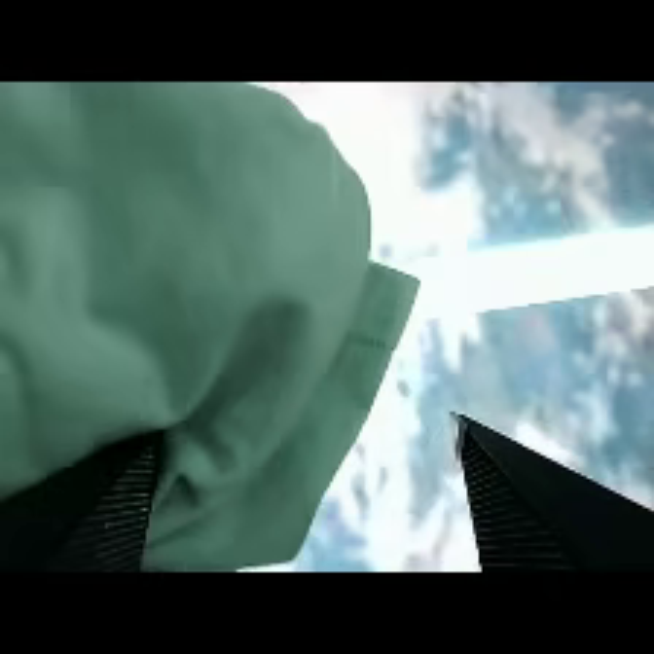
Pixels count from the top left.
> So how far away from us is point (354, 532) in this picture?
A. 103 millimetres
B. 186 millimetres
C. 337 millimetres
B
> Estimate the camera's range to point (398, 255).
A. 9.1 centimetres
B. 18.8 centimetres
B
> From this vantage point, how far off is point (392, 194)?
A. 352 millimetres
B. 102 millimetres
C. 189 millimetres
C
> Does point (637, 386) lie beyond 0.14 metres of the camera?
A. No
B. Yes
B
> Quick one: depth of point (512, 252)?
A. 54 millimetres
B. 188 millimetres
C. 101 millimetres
B
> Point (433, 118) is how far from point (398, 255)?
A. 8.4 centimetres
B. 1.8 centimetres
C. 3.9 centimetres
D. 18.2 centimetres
C
